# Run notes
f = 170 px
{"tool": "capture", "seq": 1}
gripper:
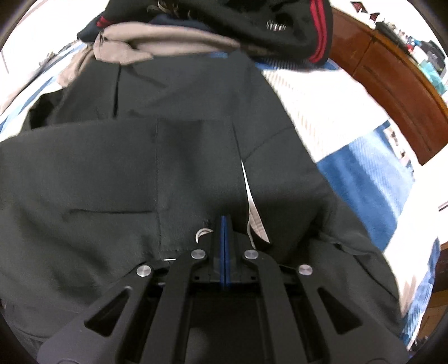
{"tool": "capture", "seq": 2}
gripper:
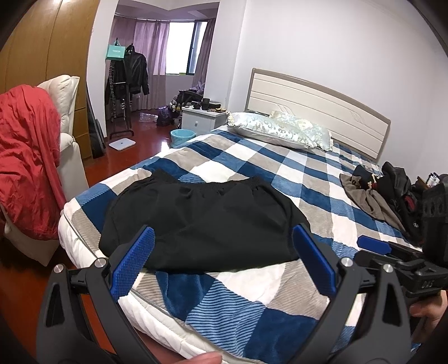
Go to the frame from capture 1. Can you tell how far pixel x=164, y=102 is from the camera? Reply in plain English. Pixel x=164, y=102 appears at a camera distance of 6.8 inches.
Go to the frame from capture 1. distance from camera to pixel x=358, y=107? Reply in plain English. Looking through the camera, pixel x=358, y=107 is about 10.6 inches away.
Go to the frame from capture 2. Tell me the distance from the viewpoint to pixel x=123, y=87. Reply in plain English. Looking through the camera, pixel x=123, y=87 is about 73.1 inches away.
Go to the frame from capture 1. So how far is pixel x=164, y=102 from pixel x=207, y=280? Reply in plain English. The distance from pixel x=164, y=102 to pixel x=207, y=280 is 7.1 inches.
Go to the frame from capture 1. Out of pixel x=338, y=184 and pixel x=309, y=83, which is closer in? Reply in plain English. Depth-wise, of pixel x=338, y=184 and pixel x=309, y=83, the nearer is pixel x=338, y=184.
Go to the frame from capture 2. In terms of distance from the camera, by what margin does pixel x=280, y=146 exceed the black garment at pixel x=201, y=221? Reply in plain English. How much farther pixel x=280, y=146 is than the black garment at pixel x=201, y=221 from the camera: 34.4 inches.
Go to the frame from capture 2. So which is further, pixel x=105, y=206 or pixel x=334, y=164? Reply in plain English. Of pixel x=105, y=206 and pixel x=334, y=164, the one farther from the camera is pixel x=334, y=164.
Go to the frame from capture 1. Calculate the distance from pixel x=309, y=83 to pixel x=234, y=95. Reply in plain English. Pixel x=309, y=83 and pixel x=234, y=95 are 8.0 inches apart.
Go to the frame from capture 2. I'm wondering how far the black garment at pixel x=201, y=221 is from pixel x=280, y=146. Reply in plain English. The straight-line distance between pixel x=280, y=146 and the black garment at pixel x=201, y=221 is 41.9 inches.
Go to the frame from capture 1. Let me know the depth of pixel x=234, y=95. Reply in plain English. The z-distance from the camera to pixel x=234, y=95 is 7.1 inches.
